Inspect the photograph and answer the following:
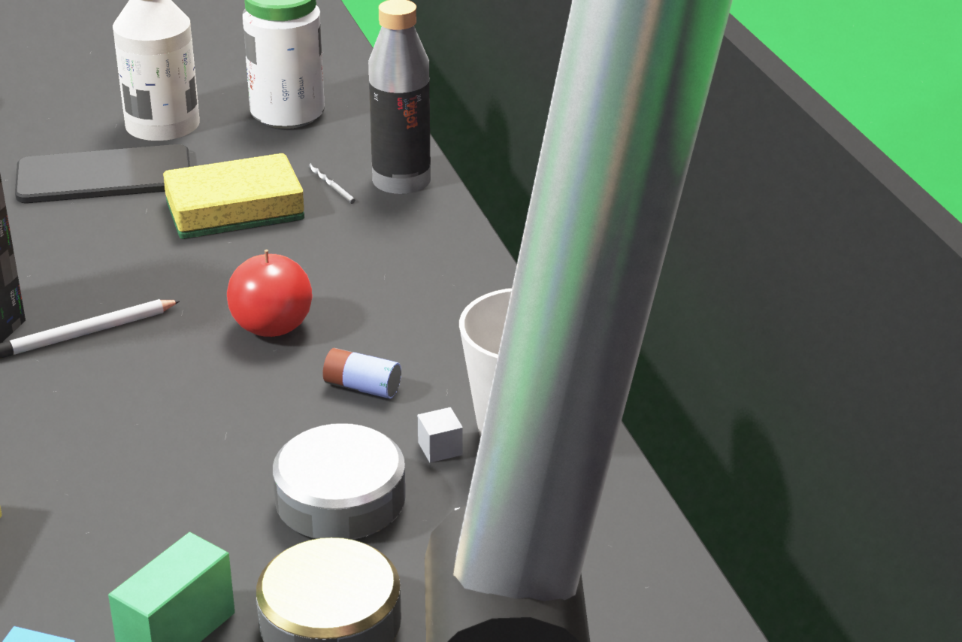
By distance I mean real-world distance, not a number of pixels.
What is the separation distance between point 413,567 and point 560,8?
1.964 ft

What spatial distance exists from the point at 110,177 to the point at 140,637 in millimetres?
580

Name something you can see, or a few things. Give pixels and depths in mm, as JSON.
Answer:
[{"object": "battery", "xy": [361, 373], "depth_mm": 1217}, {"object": "bottle", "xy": [399, 102], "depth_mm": 1419}]

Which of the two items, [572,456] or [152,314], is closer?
[572,456]

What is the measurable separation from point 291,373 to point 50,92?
20.49 inches

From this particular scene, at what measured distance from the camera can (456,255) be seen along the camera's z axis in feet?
4.549

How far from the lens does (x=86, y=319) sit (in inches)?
50.76

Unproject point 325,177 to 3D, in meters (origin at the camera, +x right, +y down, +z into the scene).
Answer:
(-0.133, -0.123, 1.480)

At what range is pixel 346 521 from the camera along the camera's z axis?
1088mm

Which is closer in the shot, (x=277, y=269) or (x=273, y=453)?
(x=273, y=453)

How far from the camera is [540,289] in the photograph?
774 mm

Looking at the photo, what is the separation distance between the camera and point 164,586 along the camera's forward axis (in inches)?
39.13

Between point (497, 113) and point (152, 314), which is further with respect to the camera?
point (497, 113)

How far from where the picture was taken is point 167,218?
143.2 cm

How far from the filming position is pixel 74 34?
1.725 metres

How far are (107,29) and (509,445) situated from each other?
1054mm

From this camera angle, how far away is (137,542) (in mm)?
1100

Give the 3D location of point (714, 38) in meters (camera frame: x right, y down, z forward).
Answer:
(0.096, -0.116, 0.710)
